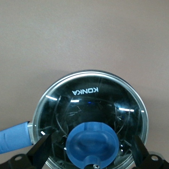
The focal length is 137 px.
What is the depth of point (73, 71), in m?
0.279
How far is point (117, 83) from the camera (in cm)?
19.3
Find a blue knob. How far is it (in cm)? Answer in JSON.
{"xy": [93, 142], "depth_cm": 15.8}
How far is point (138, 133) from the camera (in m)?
0.205
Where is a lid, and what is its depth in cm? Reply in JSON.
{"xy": [93, 102], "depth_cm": 18.5}
